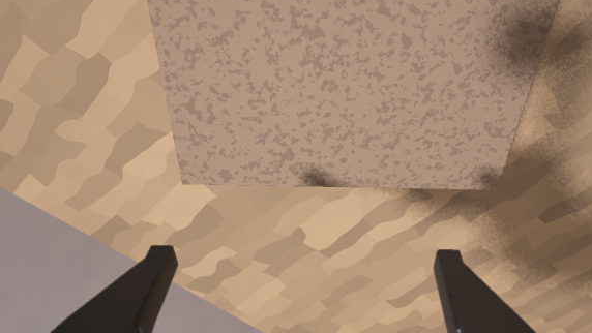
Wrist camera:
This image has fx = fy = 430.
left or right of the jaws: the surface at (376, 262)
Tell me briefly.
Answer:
right
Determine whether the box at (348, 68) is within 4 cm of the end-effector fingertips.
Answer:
no
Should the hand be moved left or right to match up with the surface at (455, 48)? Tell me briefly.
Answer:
Going by the photo, right.
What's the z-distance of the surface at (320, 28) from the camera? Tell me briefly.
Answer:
Estimated at 18.9 cm.
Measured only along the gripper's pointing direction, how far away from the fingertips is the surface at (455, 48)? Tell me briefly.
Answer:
9.6 cm.
